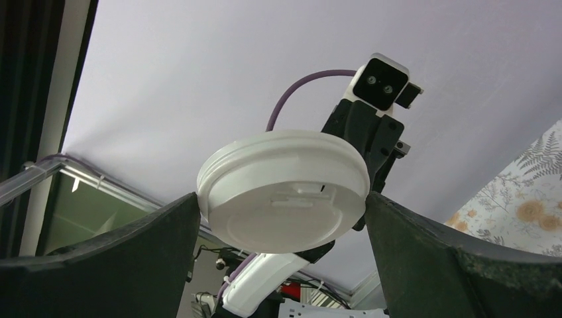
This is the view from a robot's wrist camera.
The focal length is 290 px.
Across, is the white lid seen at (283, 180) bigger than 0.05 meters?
yep
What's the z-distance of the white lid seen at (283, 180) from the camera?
0.115 meters or so.
